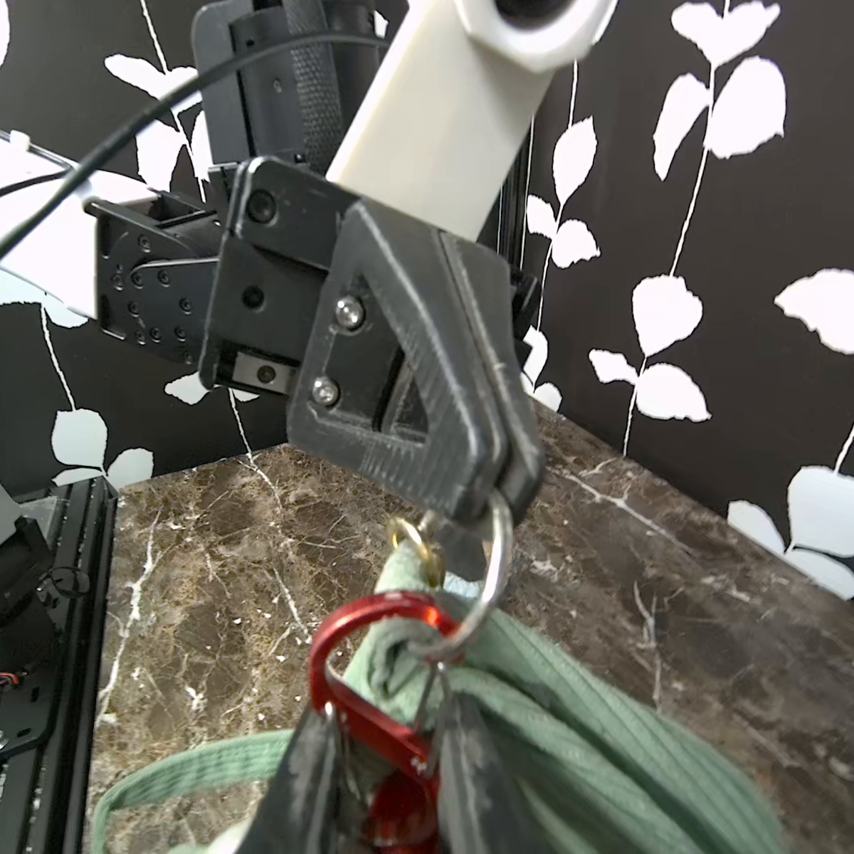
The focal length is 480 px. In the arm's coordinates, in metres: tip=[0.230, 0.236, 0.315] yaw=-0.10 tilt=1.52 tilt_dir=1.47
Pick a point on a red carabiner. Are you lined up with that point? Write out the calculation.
Red carabiner: pixel (356, 614)
Going straight down, the gripper lands at: (386, 712)
Gap right in the image ≈ -0.006 m
Gap up in the image ≈ 0.010 m
Image right, in the arm's axes = (cos(yaw), sin(yaw)) = (cos(-0.10), sin(-0.10)) = (0.995, -0.100)
Image up, in the arm's axes = (-sin(yaw), cos(yaw)) = (0.100, 0.995)
Move = gap right * image right + gap up * image up = -0.006 * (0.995, -0.100) + 0.010 * (0.100, 0.995) = (-0.005, 0.011) m
Target = tip + move = (0.230, 0.236) + (-0.005, 0.011) = (0.225, 0.247) m
Length of the move = sqrt((-0.005)^2 + 0.011^2) = 0.012 m
Lined up (within 0.02 m)? 0.012 < 0.02, so yes
